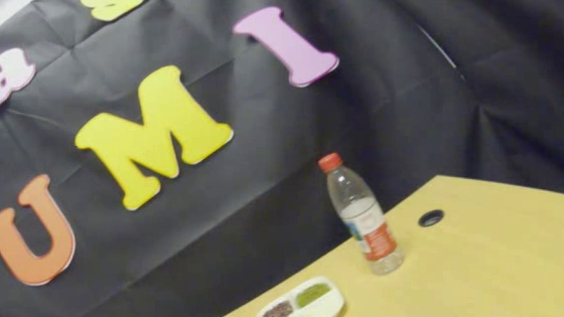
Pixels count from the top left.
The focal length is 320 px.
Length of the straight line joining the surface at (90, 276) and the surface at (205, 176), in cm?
46.3
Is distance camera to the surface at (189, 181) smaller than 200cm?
Yes.
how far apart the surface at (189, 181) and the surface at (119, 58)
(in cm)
48.9
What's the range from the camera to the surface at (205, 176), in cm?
82.3
